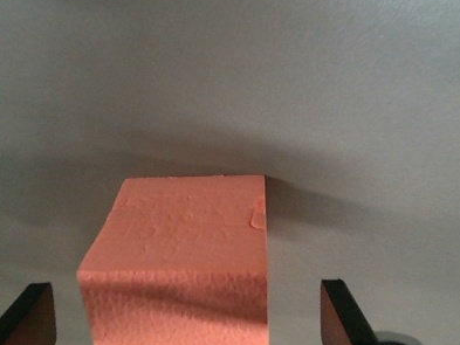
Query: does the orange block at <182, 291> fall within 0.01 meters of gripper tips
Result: no
